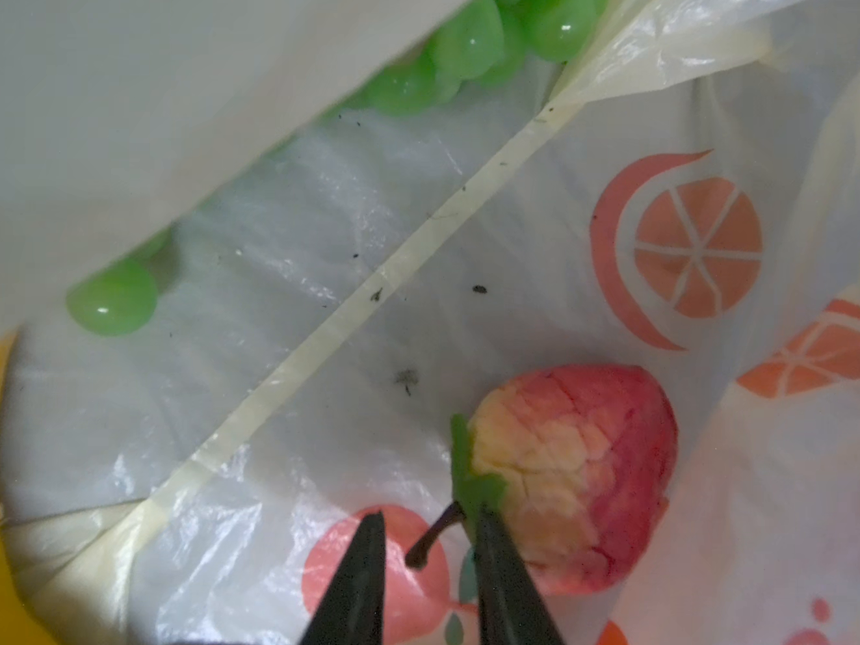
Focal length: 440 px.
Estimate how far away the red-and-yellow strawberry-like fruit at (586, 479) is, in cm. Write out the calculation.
Real span ≈ 5.3 cm
Edge pixels: (453, 448), (664, 497)
Apparent span = √((664 - 453)² + (497 - 448)²) = 217 px
Distance = focal length × real span / apparent span = 440 × 5.3 / 217 = 10.7 cm
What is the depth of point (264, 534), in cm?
12.8
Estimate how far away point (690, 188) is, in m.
0.155
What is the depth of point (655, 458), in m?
0.111
